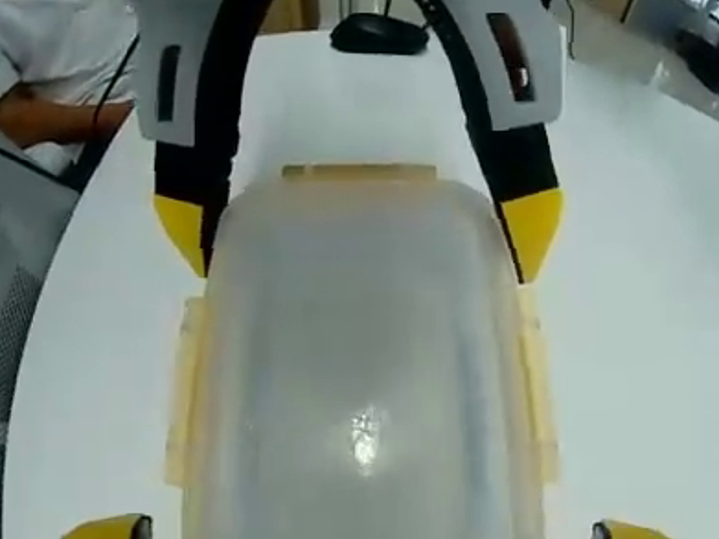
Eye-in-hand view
Which one's further back, the surface at [184, 212] or the surface at [118, 251]?
A: the surface at [118, 251]
B: the surface at [184, 212]
A
Which one's further back, the surface at [381, 30] or the surface at [85, 466]?
A: the surface at [85, 466]
B: the surface at [381, 30]
B
Which one's further back, the surface at [361, 6] or the surface at [92, 287]?
A: the surface at [92, 287]
B: the surface at [361, 6]
B
The surface at [602, 504] — depth?
A: 0.254 metres
B: 0.146 metres
B
